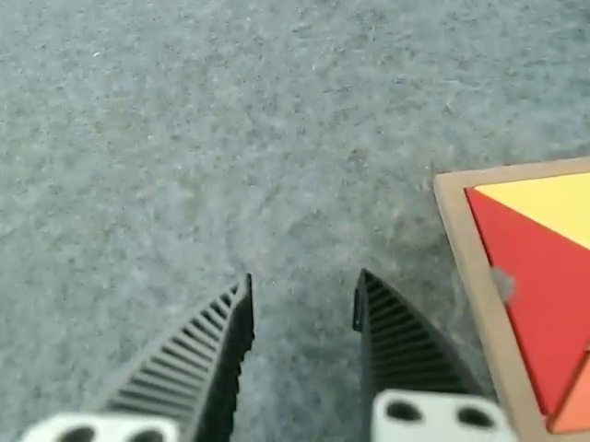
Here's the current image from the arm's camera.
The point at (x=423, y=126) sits 8.1 inches from the camera.
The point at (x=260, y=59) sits 9.8 inches from the camera.
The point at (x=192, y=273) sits 7.3 inches from the camera.
